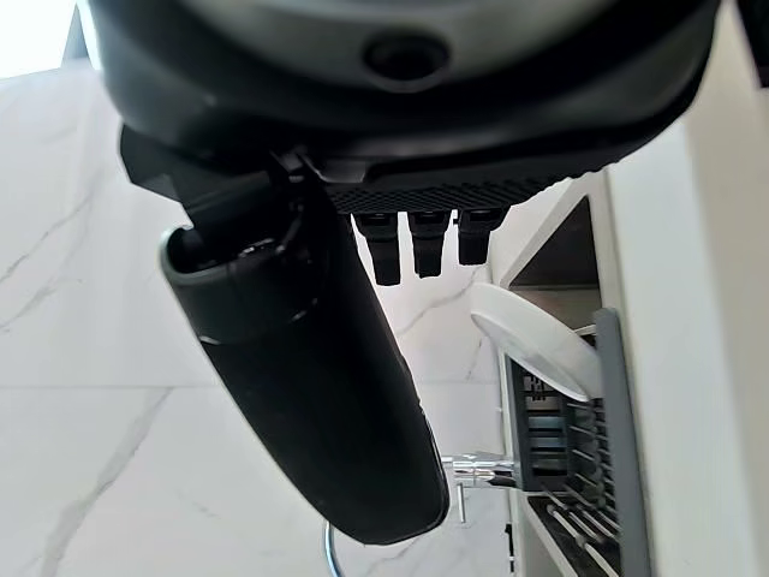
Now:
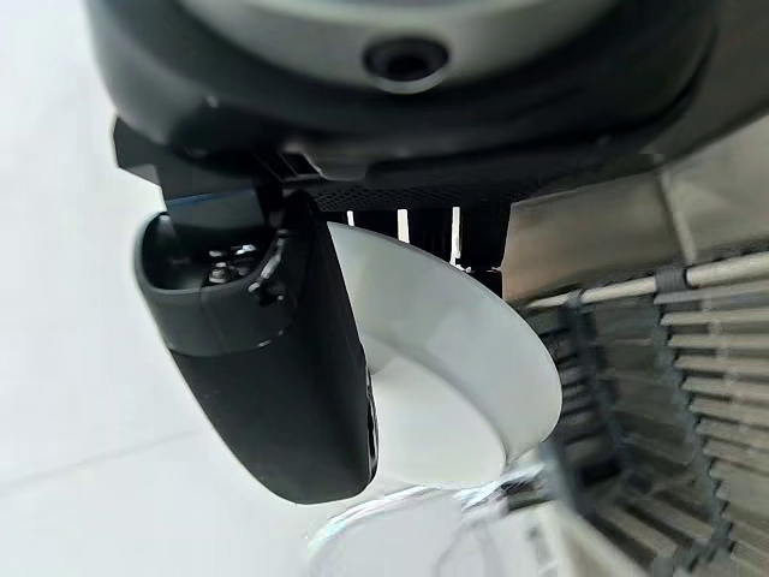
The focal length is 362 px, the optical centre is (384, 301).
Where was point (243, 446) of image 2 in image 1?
on the gripper
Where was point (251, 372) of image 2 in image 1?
on the gripper
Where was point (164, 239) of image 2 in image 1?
on the gripper
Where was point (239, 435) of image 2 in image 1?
on the gripper
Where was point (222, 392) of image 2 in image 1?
on the gripper
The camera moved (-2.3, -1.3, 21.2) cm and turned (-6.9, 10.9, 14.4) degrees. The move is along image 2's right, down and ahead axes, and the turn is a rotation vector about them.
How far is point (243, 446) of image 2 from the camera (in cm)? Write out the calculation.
Match in image 1: it moves with the camera, so can't triangulate
Depth by eye ≈ 7.2 cm
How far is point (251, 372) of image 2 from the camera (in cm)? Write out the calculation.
Match in image 1: it moves with the camera, so can't triangulate
Depth by eye ≈ 6.1 cm
